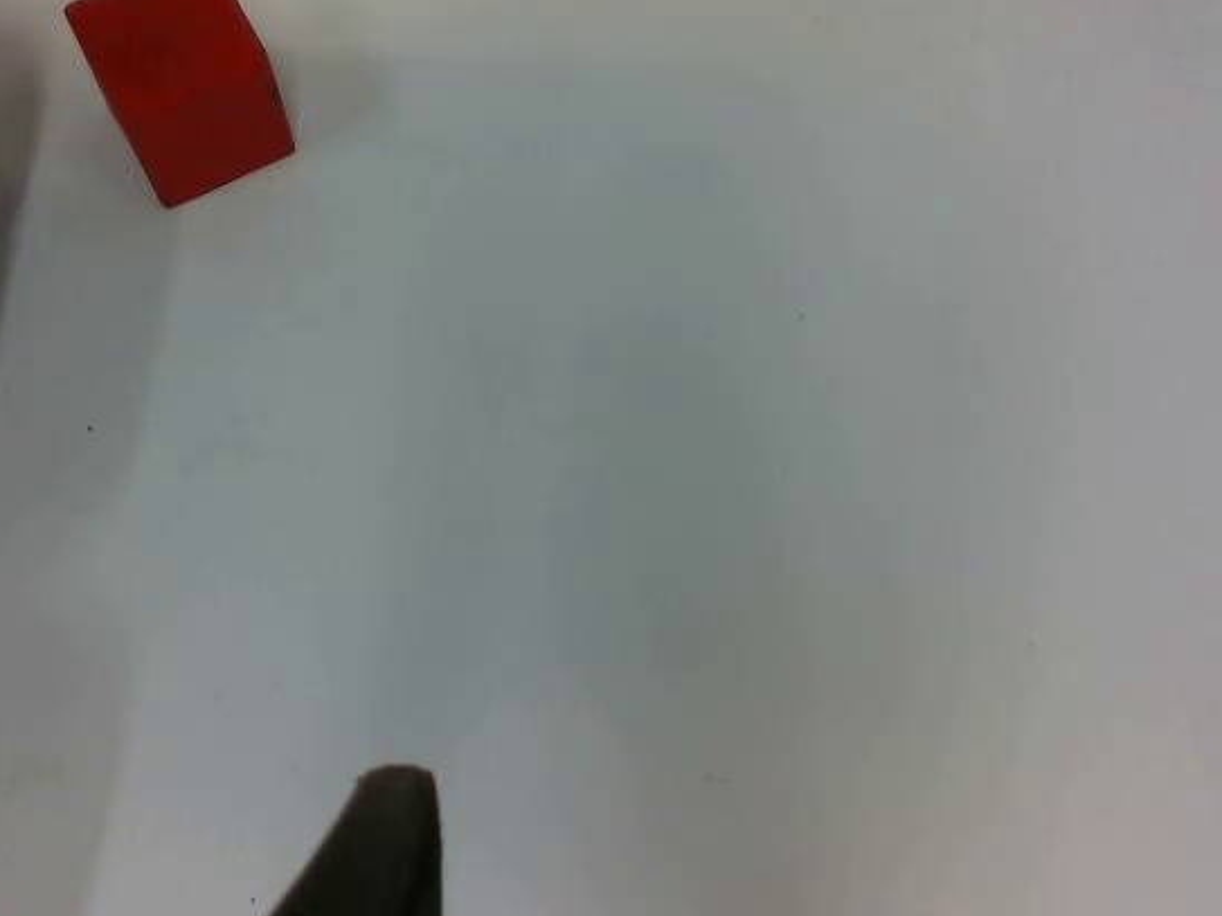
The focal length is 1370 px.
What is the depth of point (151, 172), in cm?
43.6
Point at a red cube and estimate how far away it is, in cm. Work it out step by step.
Position in the image: (174, 52)
Edges: (114, 111), (260, 41)
Span in pixels = sqrt((260 - 114)^2 + (111 - 41)^2) = 162 px
True span ≈ 4.9 cm
Depth = focal length * true span / span in pixels = 1370 * 4.9 / 162 = 41.4 cm
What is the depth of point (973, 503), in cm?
41.5
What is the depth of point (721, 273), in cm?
44.4
